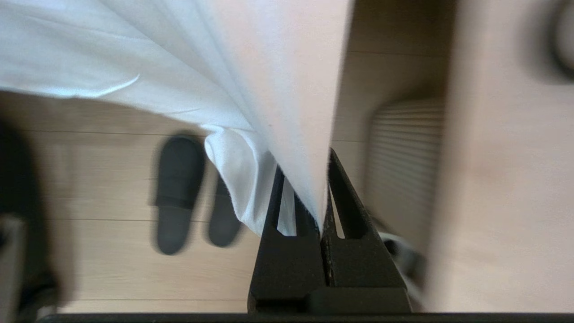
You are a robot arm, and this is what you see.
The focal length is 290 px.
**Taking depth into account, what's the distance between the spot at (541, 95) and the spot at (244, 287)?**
~706 mm.

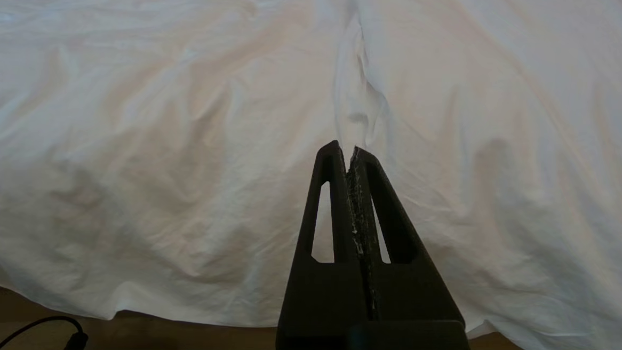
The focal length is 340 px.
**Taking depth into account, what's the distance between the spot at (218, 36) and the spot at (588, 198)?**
~448 mm.

